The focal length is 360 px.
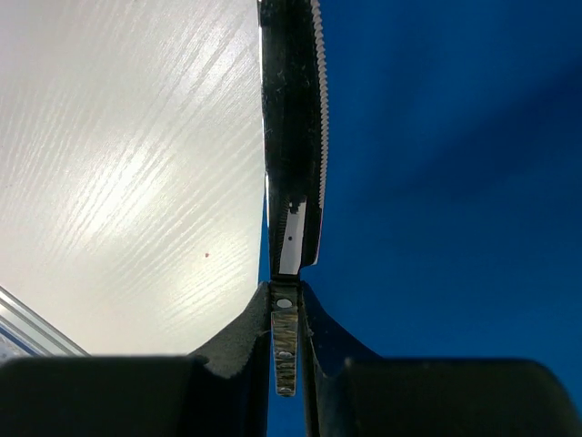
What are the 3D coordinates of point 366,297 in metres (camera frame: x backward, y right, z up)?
(-0.204, 0.044, -0.045)

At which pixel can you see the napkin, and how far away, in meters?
(436, 182), 0.154 meters

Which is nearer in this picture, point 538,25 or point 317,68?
point 317,68

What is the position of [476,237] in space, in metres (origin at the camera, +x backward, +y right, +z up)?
(-0.163, 0.087, -0.008)

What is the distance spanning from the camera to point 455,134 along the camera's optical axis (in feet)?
0.46

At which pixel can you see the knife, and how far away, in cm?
(291, 164), 9.8 cm

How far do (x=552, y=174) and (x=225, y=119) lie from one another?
139 millimetres

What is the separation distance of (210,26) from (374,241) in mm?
123

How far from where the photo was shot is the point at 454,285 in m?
0.18

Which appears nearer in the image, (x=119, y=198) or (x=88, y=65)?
(x=88, y=65)

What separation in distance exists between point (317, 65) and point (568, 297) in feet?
0.55

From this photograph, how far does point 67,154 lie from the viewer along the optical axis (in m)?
0.21

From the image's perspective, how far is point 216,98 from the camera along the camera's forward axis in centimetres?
16.2

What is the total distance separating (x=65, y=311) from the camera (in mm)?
320

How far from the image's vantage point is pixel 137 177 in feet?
0.67

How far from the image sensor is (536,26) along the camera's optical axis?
114 mm

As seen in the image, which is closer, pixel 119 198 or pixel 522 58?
pixel 522 58

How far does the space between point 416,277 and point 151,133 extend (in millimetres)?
157

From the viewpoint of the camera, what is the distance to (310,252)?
0.389 feet
